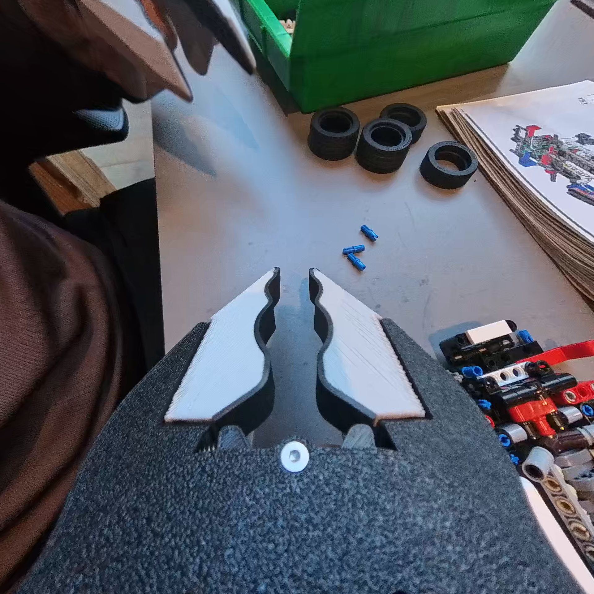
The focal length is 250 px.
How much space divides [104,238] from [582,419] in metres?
0.411

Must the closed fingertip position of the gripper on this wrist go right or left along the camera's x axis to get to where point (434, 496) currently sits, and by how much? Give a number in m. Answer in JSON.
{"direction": "right", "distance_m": 0.026}

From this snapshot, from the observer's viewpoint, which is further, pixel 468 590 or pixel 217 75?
pixel 217 75

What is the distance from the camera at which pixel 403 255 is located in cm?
19.0

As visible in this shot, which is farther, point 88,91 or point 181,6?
point 88,91

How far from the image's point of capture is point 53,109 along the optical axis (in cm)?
24.3

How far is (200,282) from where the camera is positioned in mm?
179

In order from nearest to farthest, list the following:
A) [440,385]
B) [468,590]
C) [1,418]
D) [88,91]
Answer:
[468,590], [440,385], [1,418], [88,91]

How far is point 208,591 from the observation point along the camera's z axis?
0.119ft

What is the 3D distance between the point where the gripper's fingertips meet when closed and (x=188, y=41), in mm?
189

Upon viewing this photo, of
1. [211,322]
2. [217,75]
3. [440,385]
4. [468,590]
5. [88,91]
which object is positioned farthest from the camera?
[217,75]

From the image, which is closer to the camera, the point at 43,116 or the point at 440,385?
the point at 440,385

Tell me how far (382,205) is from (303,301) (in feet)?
0.362

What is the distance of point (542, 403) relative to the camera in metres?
0.125

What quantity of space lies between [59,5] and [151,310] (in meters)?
0.220

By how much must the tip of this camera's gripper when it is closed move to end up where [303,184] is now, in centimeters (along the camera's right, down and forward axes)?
(0.6, -8.4, 6.5)

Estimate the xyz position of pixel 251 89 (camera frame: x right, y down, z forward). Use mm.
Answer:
(-49, -224, 269)

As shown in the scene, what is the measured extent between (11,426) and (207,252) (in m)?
0.148

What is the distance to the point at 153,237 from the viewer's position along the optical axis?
0.278 meters

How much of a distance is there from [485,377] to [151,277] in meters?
0.287

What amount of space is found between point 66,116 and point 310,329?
0.334 meters

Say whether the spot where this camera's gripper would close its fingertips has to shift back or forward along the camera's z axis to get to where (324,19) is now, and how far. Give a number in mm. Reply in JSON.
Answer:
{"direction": "forward", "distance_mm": 34}

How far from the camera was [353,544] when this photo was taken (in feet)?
0.133

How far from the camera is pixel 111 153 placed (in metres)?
1.197

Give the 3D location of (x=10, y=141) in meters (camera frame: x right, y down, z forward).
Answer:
(-0.287, -0.156, 0.250)

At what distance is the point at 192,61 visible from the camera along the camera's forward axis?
7.54 inches

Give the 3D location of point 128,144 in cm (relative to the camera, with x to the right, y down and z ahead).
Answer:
(-82.7, -74.8, 122.6)
